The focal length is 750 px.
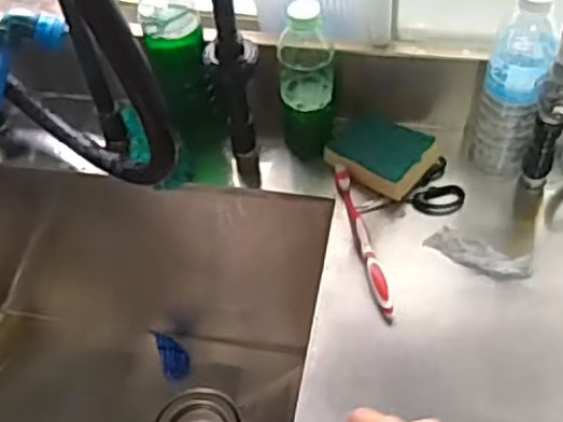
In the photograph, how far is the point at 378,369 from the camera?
2.176 ft

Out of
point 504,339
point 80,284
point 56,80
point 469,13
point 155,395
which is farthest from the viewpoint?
point 80,284

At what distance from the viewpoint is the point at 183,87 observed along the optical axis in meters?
0.799

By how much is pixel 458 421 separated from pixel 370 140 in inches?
12.07

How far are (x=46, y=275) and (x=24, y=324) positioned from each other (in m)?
0.084

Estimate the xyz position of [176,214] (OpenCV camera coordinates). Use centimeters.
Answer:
(-16.0, 0.6, 114.4)

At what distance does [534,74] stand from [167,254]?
641 mm

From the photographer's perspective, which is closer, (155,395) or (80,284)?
(155,395)

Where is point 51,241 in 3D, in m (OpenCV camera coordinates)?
(-0.370, 0.049, 1.214)

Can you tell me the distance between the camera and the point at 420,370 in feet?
2.164

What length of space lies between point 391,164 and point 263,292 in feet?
1.183

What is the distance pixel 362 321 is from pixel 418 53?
28.5 centimetres

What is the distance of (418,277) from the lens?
28.45 inches

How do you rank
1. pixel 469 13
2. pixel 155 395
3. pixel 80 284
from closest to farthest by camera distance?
pixel 469 13 < pixel 155 395 < pixel 80 284

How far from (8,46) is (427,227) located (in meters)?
0.476

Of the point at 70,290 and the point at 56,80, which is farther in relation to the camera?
the point at 70,290

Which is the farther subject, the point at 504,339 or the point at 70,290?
the point at 70,290

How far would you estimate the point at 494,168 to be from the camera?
0.792 metres

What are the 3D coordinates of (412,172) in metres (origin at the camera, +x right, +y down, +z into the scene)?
(0.135, -0.039, 0.768)

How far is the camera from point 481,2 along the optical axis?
0.829 metres

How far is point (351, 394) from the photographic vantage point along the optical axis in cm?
64.8

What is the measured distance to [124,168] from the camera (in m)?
0.739

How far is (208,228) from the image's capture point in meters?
1.121
